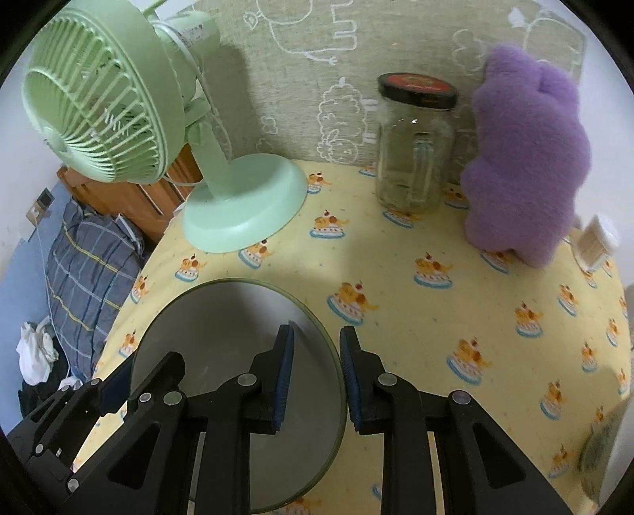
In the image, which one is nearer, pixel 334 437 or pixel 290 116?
pixel 334 437

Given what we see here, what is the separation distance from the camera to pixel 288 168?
29.1 cm

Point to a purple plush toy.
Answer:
(522, 166)

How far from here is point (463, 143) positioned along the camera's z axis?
223 millimetres

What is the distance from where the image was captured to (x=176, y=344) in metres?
0.131

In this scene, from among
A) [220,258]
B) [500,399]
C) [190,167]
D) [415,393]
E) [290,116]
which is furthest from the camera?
[190,167]

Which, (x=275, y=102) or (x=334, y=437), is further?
(x=275, y=102)

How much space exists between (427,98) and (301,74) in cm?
16.8

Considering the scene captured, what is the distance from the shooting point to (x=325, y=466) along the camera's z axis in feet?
0.251

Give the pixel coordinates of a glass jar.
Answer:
[412, 166]

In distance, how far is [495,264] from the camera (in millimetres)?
202

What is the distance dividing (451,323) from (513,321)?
71mm

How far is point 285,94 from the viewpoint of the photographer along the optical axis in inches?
9.94

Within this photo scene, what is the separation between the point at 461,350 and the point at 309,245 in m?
0.175

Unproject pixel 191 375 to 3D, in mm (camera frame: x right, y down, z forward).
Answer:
(-81, 69, 136)

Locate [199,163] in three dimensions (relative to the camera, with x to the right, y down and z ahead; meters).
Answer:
(-0.132, -0.123, 0.236)

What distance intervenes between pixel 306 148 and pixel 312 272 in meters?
0.199

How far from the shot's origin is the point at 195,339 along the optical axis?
13.6 centimetres

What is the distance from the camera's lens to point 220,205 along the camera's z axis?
0.274 m
